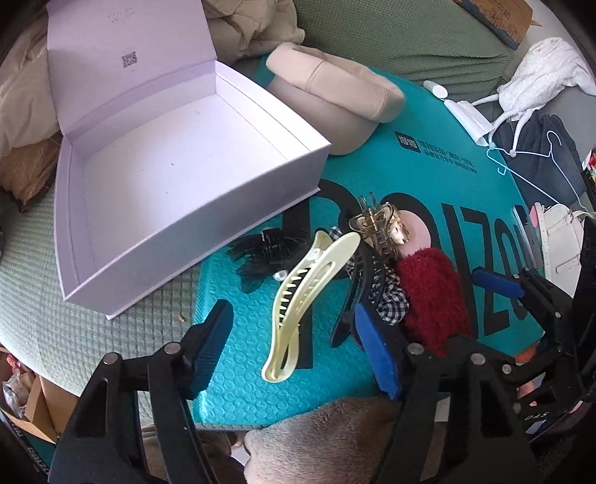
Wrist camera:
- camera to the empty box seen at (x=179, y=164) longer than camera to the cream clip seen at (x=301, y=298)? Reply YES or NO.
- YES.
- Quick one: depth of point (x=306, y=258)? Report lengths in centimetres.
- 16.0 centimetres.
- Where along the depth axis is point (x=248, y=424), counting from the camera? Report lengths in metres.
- 0.131 metres.
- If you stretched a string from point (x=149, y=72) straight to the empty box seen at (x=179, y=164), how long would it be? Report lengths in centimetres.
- 14.4 centimetres.
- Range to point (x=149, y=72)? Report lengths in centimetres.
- 18.4 centimetres.
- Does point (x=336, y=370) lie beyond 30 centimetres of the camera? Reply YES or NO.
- NO.
